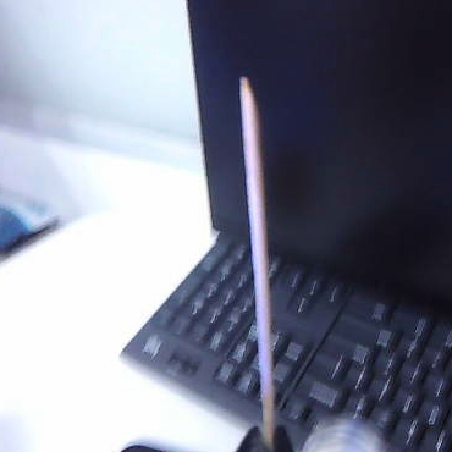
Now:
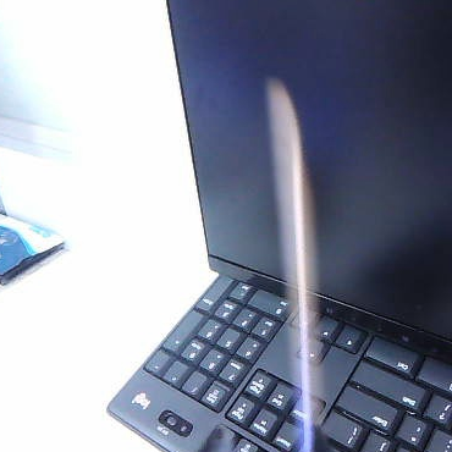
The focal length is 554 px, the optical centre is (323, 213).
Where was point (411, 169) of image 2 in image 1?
[387, 147]
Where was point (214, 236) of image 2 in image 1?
[213, 207]
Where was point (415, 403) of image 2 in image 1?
[387, 344]
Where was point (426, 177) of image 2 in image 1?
[400, 154]
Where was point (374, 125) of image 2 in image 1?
[358, 110]
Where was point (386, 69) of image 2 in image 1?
[370, 65]
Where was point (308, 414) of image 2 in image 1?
[296, 356]
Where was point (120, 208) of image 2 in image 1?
[115, 187]
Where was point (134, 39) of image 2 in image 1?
[137, 32]
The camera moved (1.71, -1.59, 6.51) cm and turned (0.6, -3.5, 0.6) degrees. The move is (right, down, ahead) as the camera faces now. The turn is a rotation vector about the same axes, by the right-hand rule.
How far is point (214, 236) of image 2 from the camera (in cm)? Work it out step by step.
Match in image 1: (213, 207)
Lens distortion: small
Corrected for the turn = (213, 207) rotated by (-0.6, 3.5, -0.6) degrees = (248, 214)
Disparity in x = 248 - 214 = 34 px
Pixels from centre = 248 - 323 = -75 px
Depth = (focal length * move right - pixels from centre * move ahead) / disparity = (554 * 1.71 - (-75) * 6.51) / 34 = (947.34 - (-488.25)) / 34 = 1435.59 / 34 = 42.2 cm
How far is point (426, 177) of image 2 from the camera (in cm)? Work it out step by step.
Match in image 1: (400, 154)
Lens distortion: small
Corrected for the turn = (400, 154) rotated by (-0.6, 3.5, -0.6) degrees = (434, 158)
Disparity in y = 158 - 177 = -19 px
Pixels from centre = 158 - 213 = -55 px
Depth = (focal length * move down - pixels from centre * move ahead) / disparity = (554 * (-1.59) - (-55) * 6.51) / (-19) = (-880.86 - (-358.05)) / (-19) = -522.81 / (-19) = 27.5 cm
